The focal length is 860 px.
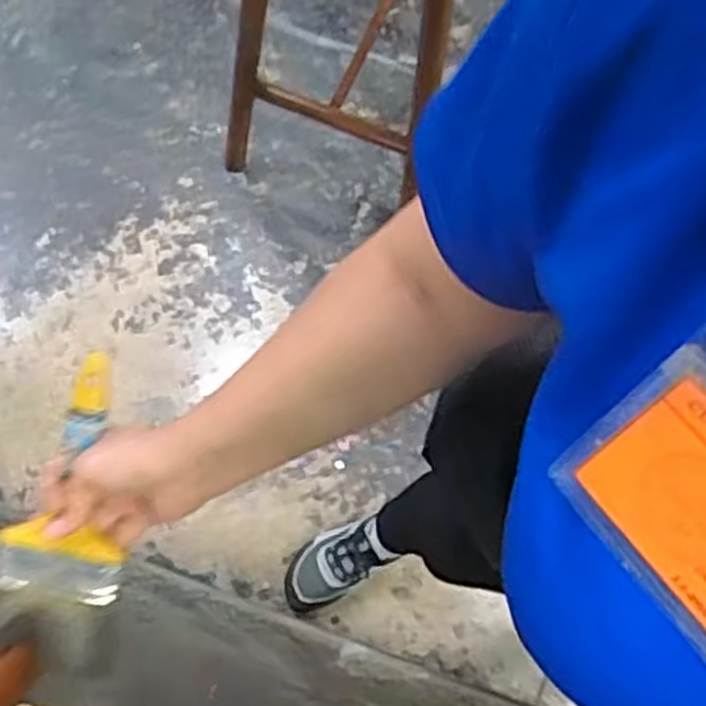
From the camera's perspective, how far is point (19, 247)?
1.55m

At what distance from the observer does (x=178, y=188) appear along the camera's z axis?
161.3cm

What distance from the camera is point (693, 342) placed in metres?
0.25

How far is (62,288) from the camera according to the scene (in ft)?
5.01

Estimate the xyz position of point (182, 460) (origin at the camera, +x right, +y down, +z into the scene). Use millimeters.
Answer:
(-114, 72, 564)

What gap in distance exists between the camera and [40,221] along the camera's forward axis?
1568 millimetres

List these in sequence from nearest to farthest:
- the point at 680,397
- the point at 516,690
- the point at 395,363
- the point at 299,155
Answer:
the point at 680,397 < the point at 395,363 < the point at 516,690 < the point at 299,155

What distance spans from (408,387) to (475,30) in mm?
1387

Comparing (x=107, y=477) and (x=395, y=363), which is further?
(x=107, y=477)

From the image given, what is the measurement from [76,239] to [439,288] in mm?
1236

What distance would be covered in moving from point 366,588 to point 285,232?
64.6 cm

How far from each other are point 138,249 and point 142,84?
1.165ft

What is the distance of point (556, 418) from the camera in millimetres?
294

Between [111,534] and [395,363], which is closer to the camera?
[395,363]

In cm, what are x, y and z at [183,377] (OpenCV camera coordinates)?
(-30.0, 4.4, 150.0)

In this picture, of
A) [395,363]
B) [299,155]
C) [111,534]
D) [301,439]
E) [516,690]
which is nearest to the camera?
[395,363]

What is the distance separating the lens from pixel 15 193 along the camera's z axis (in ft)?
5.18

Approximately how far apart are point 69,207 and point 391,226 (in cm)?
126.0

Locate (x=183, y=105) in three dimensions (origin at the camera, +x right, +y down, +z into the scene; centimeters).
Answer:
(-33.0, -48.0, 165.4)

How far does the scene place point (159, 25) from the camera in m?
1.69

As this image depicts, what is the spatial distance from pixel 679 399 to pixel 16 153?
1.61m

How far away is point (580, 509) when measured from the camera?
0.29m

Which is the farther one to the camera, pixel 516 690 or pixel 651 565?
pixel 516 690
